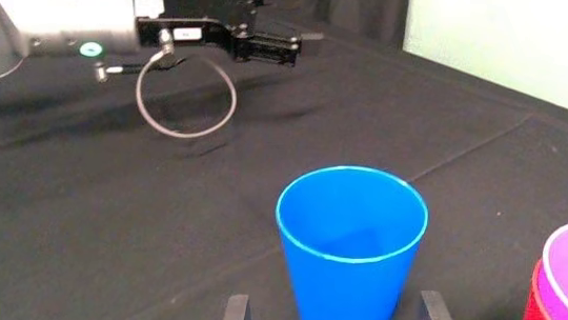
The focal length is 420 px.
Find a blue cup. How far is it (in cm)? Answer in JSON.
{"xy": [351, 220], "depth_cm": 21.8}
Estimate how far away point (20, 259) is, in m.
0.266
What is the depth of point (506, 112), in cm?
43.3
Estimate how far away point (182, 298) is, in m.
0.240
